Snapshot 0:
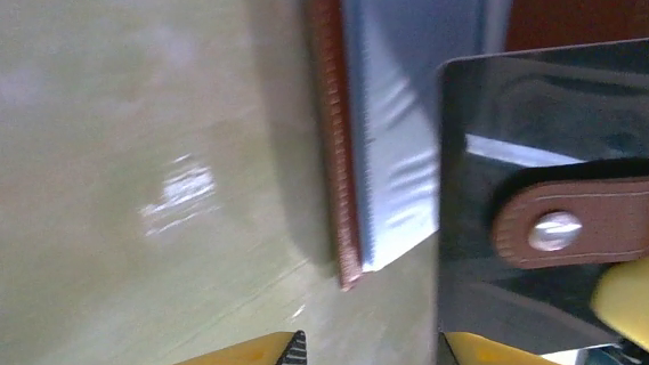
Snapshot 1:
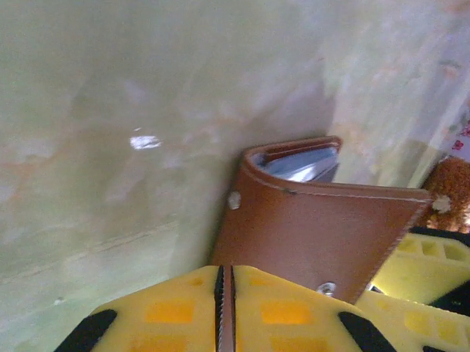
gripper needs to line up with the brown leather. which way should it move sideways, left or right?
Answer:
Right
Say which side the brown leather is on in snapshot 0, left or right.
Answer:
Right
